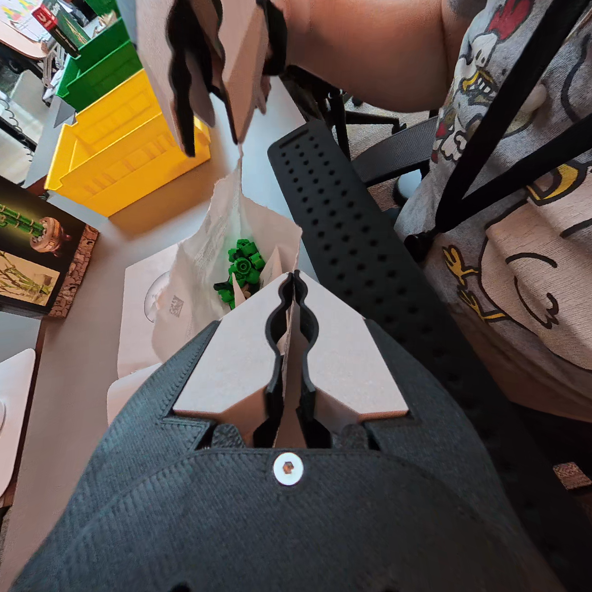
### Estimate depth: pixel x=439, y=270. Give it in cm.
25.2 centimeters.

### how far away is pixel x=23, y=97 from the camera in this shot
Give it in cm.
370.4 centimeters.

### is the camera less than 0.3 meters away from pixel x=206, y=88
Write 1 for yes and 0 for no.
1

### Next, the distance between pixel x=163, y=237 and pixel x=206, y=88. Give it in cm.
31.4 centimeters.

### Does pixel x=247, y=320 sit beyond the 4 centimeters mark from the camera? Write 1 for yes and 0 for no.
1

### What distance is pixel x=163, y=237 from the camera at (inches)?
17.3 inches.

